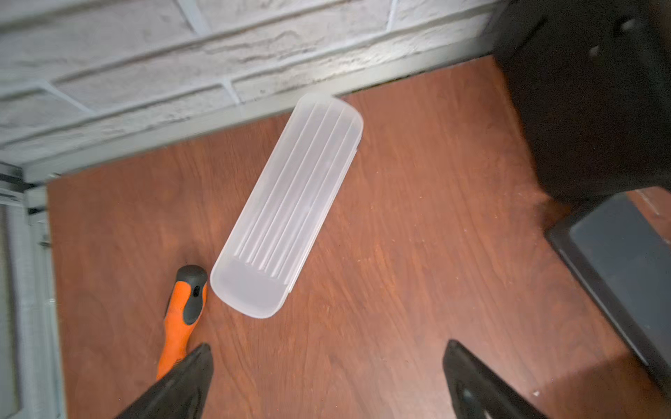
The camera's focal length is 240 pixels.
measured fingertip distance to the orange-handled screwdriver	0.187m
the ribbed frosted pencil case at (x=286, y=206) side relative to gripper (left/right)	Left
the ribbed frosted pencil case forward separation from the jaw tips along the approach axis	0.169m
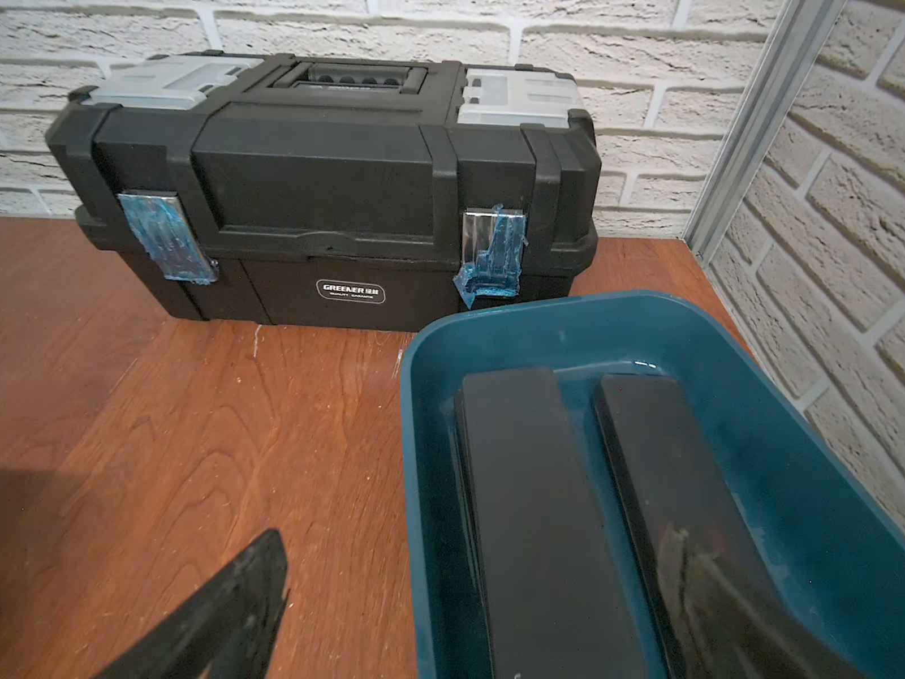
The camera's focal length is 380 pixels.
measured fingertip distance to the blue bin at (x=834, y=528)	0.259m
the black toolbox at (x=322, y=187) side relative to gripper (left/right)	Left
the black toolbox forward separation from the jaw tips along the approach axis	0.210m
